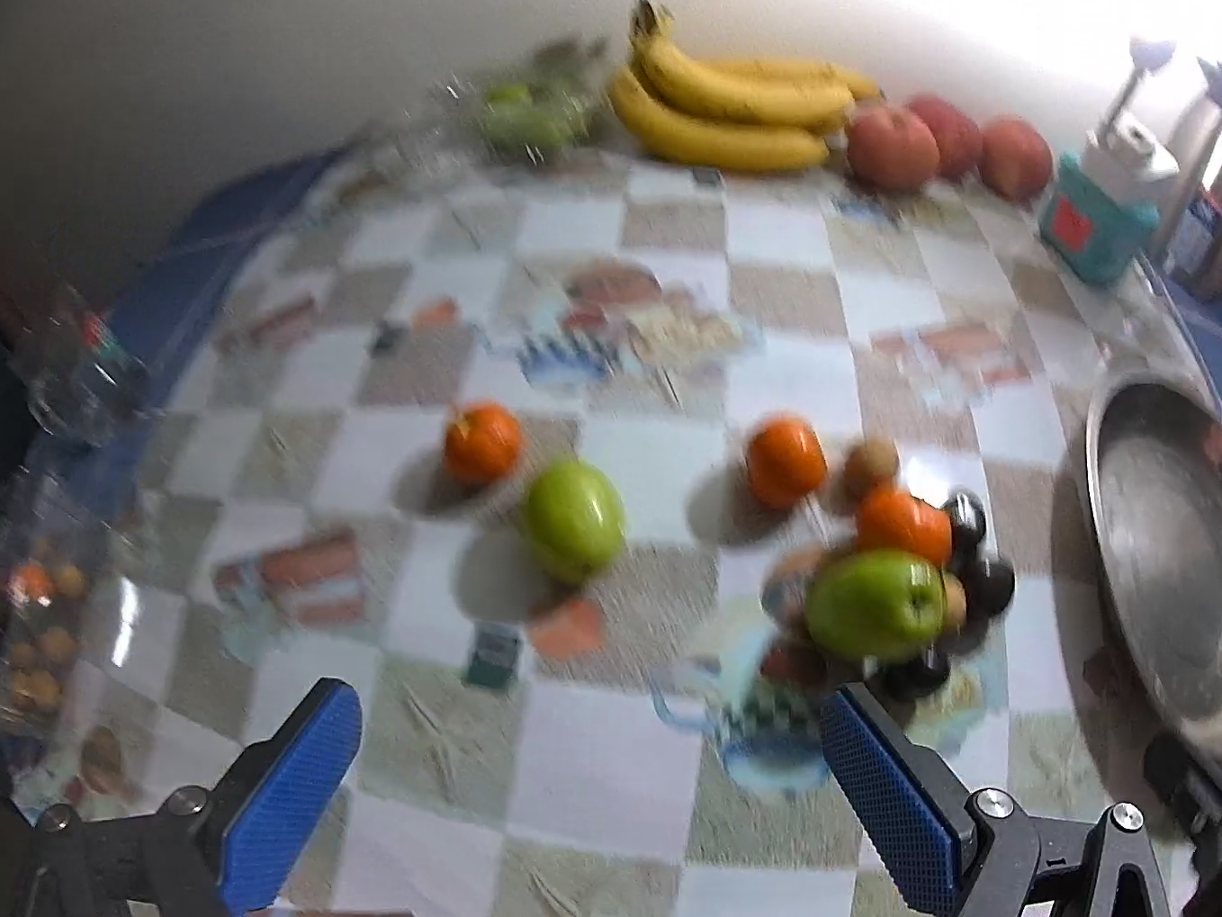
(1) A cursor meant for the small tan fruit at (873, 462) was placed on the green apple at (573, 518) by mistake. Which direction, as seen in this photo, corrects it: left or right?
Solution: Right
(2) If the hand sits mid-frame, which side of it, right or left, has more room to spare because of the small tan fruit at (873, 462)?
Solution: Left
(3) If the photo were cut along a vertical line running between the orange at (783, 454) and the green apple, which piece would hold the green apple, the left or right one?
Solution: Left
